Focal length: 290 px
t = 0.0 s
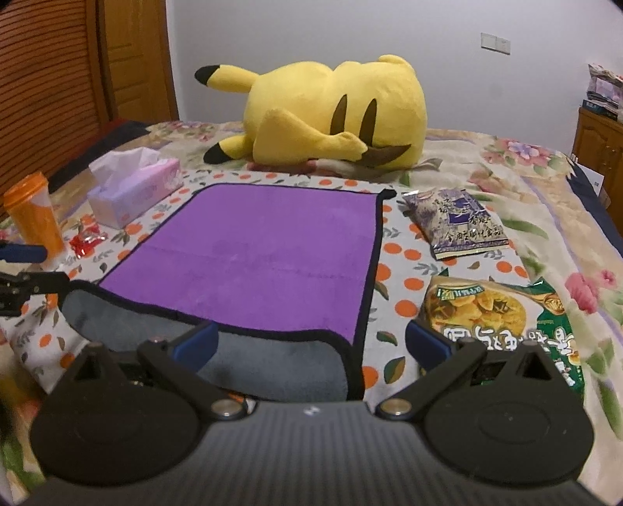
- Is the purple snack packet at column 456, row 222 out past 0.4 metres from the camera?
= no
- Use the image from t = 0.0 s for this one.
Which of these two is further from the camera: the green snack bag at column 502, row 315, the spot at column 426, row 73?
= spot at column 426, row 73
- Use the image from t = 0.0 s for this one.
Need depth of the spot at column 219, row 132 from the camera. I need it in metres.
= 0.842
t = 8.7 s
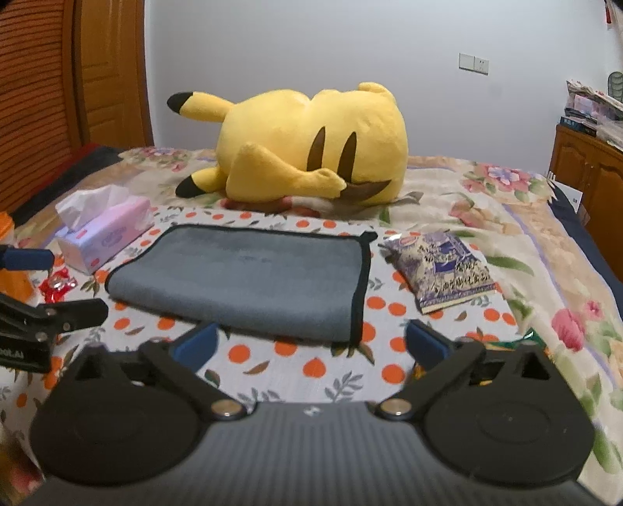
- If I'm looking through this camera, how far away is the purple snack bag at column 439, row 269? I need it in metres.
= 0.312
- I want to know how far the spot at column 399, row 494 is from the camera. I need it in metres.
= 0.032
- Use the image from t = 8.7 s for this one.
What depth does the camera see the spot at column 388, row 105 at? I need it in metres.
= 0.475
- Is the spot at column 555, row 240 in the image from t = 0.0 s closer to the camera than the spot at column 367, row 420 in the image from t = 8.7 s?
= no
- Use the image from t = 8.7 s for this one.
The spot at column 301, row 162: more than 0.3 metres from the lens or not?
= yes
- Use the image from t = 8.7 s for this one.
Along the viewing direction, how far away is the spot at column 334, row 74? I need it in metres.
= 1.311
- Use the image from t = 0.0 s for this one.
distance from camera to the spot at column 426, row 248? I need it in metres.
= 0.321
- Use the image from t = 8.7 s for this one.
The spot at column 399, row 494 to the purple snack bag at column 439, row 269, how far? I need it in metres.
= 0.311
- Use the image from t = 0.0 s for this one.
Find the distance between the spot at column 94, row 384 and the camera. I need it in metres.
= 0.052
